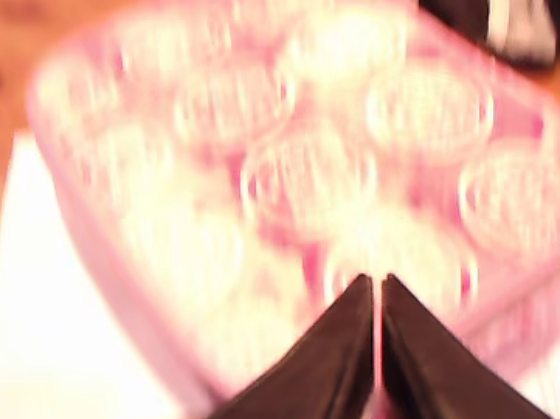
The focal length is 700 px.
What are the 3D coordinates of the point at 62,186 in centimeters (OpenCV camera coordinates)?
(-8.9, -1.0, 30.4)

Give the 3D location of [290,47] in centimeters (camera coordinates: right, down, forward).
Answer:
(0.5, -7.8, 33.6)

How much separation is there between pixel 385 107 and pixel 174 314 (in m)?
0.129

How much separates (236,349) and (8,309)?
184mm

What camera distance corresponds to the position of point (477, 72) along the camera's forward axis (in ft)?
1.033

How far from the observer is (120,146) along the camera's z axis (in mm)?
299

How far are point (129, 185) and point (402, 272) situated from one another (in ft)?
0.371

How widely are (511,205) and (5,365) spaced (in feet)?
0.792

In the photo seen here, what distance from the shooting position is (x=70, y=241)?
39.6 cm

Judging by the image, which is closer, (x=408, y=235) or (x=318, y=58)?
(x=408, y=235)

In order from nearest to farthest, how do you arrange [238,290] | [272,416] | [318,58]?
1. [272,416]
2. [238,290]
3. [318,58]

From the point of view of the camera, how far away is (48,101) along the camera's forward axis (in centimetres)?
32.4

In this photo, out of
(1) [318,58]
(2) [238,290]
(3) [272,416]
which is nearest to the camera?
(3) [272,416]

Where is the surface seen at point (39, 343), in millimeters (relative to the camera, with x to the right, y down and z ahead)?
(-112, 62, 355)

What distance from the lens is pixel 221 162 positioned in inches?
11.34

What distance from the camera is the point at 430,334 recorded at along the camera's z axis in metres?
0.104

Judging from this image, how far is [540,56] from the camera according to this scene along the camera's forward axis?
44.4cm

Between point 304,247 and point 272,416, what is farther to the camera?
point 304,247

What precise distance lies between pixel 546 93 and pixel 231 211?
0.875 ft

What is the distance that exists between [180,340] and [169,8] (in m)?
0.196

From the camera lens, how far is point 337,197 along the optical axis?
270 mm

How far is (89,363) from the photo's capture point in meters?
0.345
